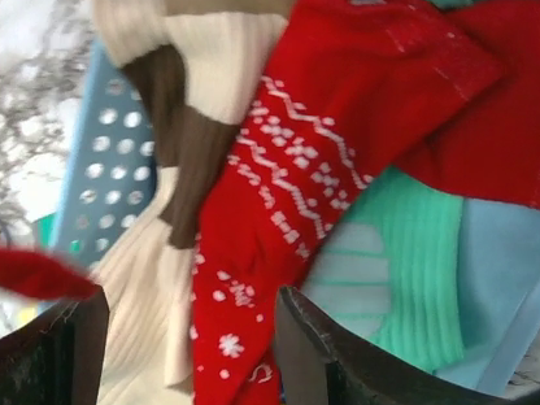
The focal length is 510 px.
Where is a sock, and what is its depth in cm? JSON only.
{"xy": [369, 70], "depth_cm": 18.5}
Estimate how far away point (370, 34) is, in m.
0.178
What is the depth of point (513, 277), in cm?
20.0
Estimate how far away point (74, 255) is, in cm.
28.3
